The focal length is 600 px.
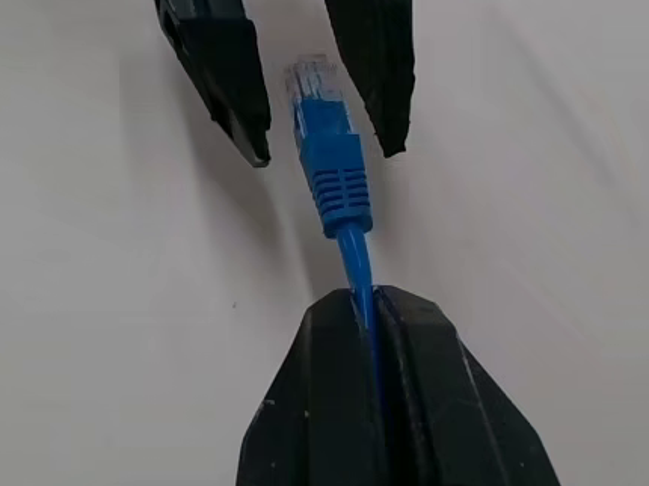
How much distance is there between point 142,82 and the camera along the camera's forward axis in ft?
0.669

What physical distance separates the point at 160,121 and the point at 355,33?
7.5cm

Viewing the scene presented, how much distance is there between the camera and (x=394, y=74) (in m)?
0.145

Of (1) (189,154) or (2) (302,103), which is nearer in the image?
(2) (302,103)

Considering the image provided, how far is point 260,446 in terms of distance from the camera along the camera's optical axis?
6.6 cm

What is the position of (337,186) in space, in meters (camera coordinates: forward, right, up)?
(0.115, 0.002, 0.011)

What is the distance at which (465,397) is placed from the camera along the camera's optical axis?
2.66 inches

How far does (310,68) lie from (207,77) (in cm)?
2.3

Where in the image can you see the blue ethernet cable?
[331, 174]

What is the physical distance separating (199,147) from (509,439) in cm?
15.2

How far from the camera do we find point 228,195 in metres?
0.184

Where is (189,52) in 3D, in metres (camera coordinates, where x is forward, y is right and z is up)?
(0.129, -0.029, 0.041)

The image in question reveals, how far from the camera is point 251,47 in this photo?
0.433 ft

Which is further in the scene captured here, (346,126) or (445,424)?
(346,126)

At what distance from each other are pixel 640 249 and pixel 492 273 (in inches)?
2.29

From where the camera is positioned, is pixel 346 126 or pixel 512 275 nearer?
pixel 346 126

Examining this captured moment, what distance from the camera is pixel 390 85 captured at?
145 mm

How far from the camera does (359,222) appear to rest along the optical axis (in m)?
0.113
